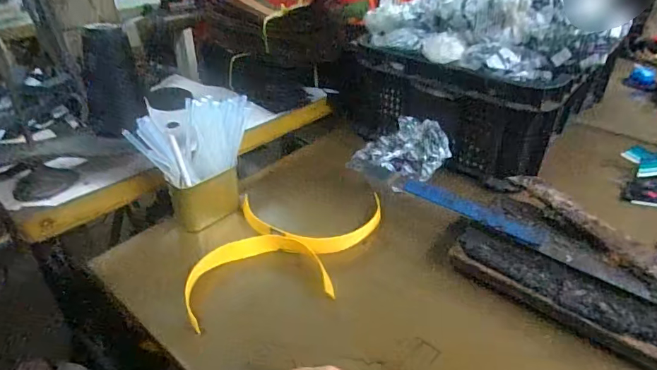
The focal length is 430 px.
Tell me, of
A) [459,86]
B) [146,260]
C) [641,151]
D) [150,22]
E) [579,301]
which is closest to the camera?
[579,301]

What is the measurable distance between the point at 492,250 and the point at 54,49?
86.2 cm

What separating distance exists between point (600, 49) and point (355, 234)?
46.2 cm

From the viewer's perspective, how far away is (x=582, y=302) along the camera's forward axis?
474 millimetres

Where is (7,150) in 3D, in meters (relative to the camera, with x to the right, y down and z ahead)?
(-0.578, -0.062, 0.769)

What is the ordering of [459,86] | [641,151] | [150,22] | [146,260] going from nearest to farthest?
[146,260]
[459,86]
[641,151]
[150,22]

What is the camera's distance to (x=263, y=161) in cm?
84.7

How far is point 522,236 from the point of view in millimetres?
529

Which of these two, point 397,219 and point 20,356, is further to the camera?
point 20,356

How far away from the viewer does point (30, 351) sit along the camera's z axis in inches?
34.70

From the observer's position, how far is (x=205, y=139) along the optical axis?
593 millimetres

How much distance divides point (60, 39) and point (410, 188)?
73.2 cm

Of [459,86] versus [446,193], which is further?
[459,86]

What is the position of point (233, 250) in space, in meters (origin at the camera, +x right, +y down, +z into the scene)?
(-0.126, 0.087, 0.568)

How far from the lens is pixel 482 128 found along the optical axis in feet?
2.346

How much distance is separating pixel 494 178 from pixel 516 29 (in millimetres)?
246

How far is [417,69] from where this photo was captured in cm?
74.4

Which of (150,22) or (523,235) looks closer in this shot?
(523,235)

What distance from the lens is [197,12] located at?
112.4cm

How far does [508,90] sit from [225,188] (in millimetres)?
461

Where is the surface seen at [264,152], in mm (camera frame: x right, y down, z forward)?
(-130, -67, 866)

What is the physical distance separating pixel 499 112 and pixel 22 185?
72.7cm

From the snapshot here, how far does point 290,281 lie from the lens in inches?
22.91
